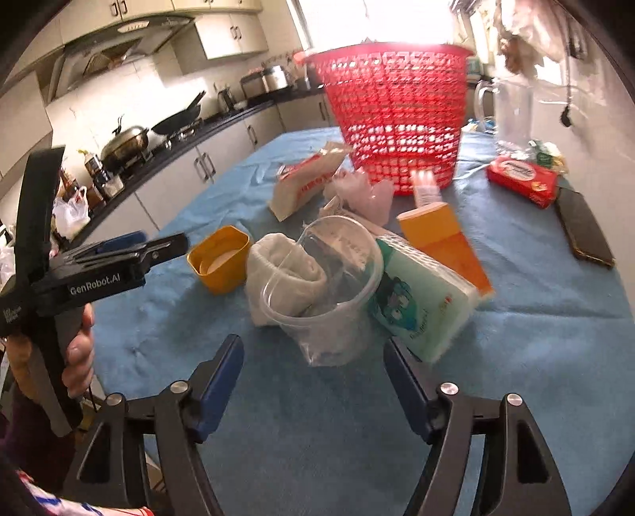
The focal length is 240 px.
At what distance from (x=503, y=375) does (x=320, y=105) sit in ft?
5.309

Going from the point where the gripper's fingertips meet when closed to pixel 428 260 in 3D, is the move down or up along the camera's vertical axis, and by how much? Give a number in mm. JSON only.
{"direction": "up", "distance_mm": 44}

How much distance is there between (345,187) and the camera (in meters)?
0.222

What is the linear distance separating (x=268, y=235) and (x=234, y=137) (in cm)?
128.0

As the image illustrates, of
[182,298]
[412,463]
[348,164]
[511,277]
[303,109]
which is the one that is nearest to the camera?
[412,463]

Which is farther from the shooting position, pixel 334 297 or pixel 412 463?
pixel 334 297

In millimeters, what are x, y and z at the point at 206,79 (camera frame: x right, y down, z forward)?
(-830, -1516, 1311)

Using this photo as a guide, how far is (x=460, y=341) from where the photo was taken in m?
0.141

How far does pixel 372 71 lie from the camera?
15.8 cm

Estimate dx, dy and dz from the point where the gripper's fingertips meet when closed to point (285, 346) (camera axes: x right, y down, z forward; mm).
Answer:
(-22, 17, 44)

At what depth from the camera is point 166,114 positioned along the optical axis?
1144mm

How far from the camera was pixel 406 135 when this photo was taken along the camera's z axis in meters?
0.208

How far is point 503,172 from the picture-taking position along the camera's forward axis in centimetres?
23.1

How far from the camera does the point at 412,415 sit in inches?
2.77

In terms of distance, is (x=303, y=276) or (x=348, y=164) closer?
(x=303, y=276)

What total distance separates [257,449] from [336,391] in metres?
0.065

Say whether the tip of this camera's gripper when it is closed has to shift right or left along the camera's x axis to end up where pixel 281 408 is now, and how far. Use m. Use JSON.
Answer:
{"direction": "left", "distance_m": 0.022}

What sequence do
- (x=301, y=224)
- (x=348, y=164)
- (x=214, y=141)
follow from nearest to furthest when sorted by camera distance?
1. (x=301, y=224)
2. (x=348, y=164)
3. (x=214, y=141)

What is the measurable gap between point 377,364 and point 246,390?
92mm

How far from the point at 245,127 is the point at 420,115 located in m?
1.331

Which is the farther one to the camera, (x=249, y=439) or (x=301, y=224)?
(x=301, y=224)

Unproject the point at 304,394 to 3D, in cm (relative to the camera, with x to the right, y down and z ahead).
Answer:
(-0.6, 7.8, 14.5)

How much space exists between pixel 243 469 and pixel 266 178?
41.3cm

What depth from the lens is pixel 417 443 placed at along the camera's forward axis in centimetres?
10.6

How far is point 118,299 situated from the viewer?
0.273 metres

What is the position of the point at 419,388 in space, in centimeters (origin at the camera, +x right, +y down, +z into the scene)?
(3.6, 3.9, 7.1)

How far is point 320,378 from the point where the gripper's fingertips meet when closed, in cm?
3.9
